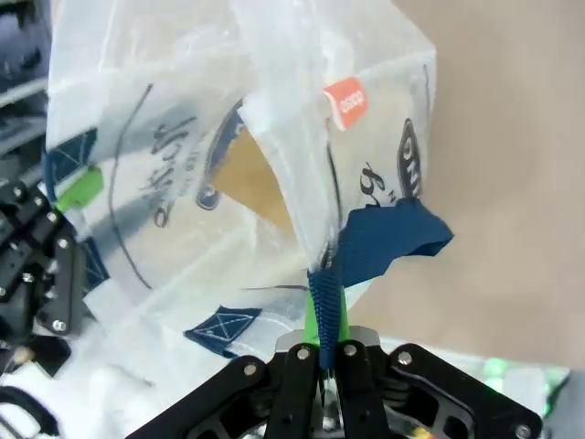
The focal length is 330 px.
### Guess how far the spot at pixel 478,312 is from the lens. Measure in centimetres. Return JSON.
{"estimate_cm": 40.4}

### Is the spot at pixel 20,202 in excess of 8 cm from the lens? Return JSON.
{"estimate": true}

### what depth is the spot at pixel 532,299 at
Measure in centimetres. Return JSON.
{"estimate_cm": 36.0}

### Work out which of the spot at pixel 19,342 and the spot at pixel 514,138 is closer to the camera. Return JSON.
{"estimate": "spot at pixel 19,342"}

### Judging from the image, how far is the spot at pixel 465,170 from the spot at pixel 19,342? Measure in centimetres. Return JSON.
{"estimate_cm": 40.5}

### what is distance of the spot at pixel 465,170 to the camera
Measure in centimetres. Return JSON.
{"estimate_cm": 32.1}

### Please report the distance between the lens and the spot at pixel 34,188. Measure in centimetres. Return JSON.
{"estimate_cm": 16.2}

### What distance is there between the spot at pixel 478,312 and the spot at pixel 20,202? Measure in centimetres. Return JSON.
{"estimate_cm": 51.3}

